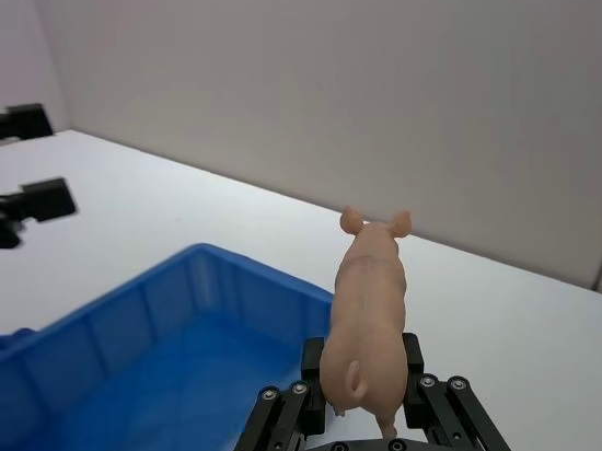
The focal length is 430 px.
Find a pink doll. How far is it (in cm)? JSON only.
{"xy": [371, 305], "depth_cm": 15.3}
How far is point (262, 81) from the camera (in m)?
0.590
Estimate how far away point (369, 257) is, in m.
0.168
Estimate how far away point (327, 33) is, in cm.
51.5
